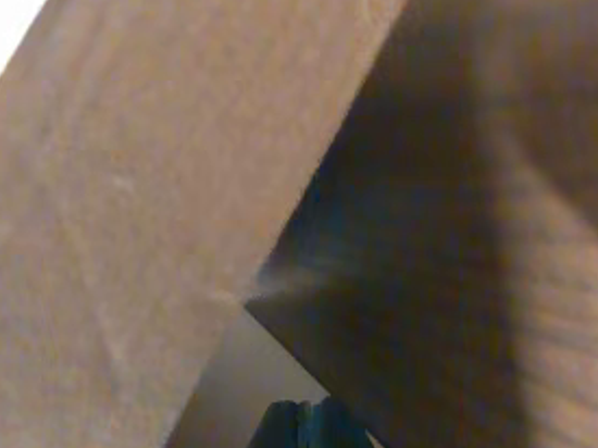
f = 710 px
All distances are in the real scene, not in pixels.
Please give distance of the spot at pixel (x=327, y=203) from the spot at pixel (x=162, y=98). 10.8 cm.
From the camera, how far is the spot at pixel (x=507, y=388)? 12.4 cm.
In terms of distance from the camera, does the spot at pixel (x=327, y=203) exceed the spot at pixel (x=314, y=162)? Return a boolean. True
